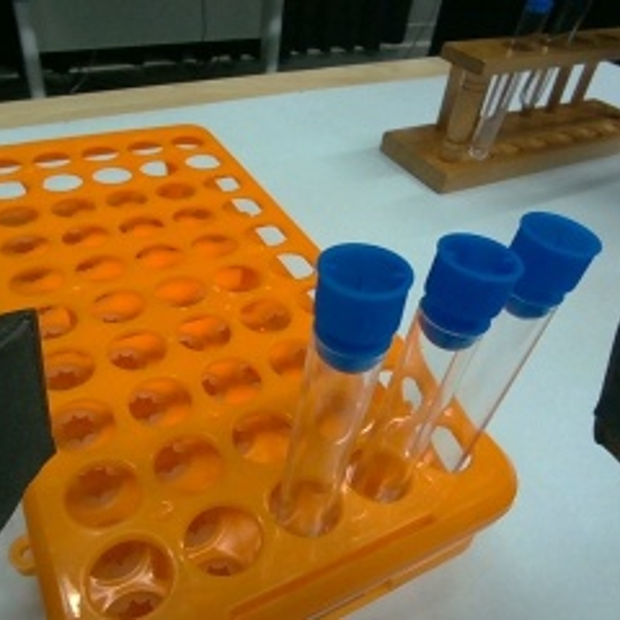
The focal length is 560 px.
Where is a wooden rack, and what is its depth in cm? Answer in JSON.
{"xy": [574, 130], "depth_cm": 43.8}
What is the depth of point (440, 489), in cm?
14.9
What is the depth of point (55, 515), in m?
0.133
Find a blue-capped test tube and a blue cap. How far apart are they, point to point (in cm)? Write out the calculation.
Blue-capped test tube: pixel (556, 246), depth ≈ 11.1 cm
Blue cap: pixel (365, 277), depth ≈ 9.7 cm
Offset across the image ≈ 4.1 cm
Depth offset = 11.1 − 9.7 = 1.4 cm
Total distance = √(offset across the image² + depth offset²) = √(4.1² + 1.4²) = 4.3 cm
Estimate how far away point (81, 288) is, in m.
0.196
